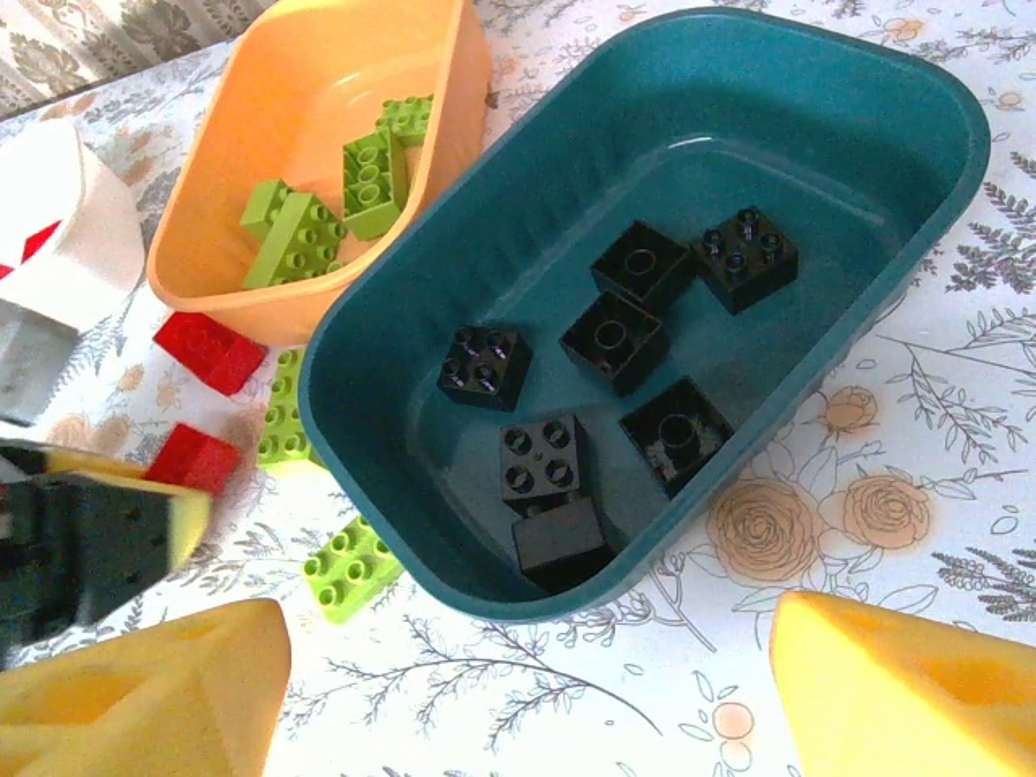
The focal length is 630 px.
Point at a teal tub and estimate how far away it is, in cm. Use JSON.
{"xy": [842, 130], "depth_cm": 25.4}
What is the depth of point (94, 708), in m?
0.07
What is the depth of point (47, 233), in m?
0.45
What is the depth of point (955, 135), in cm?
20.7
